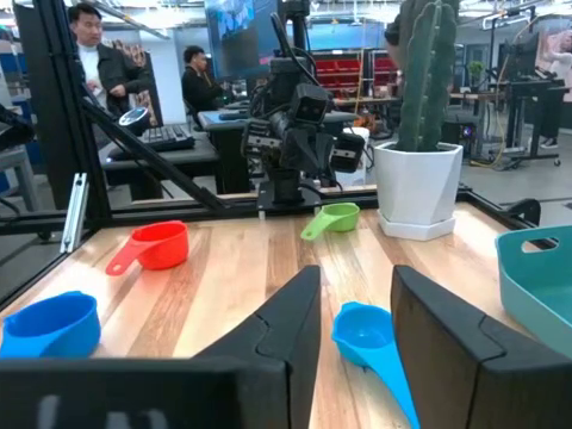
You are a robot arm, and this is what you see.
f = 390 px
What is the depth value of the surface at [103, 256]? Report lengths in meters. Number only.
0.645
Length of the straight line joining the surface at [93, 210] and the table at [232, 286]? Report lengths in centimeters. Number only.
41.3
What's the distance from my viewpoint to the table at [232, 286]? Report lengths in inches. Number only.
20.3
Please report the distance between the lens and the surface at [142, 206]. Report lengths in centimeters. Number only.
84.2
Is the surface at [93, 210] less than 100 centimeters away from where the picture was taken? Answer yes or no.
Yes.
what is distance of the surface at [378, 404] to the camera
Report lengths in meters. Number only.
0.295
